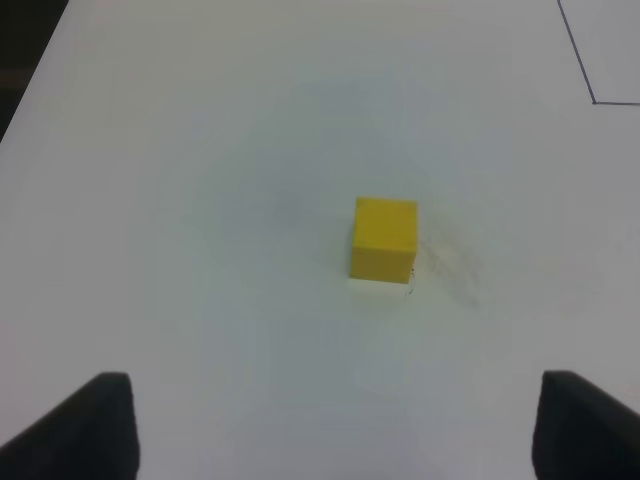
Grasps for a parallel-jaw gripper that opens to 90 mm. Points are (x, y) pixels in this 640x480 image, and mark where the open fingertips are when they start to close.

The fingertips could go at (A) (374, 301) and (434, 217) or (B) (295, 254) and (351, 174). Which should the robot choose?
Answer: A

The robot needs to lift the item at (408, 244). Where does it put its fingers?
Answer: [[335, 244], [426, 253]]

